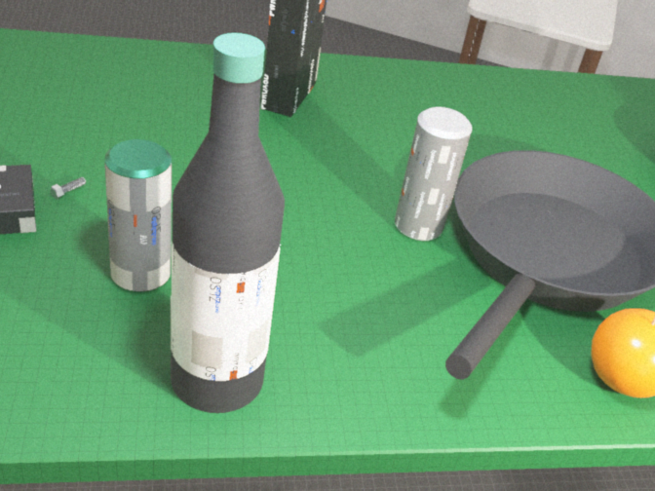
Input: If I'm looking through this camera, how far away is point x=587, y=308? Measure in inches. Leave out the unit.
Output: 31.3
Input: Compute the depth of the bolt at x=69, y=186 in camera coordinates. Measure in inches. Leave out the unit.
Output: 33.0
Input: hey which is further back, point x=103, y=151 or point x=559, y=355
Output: point x=103, y=151
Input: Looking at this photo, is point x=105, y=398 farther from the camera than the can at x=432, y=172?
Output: no
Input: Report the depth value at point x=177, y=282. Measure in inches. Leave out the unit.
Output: 23.1
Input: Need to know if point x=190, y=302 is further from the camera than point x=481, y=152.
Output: no
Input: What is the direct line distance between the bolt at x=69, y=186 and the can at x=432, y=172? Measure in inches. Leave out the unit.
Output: 14.3
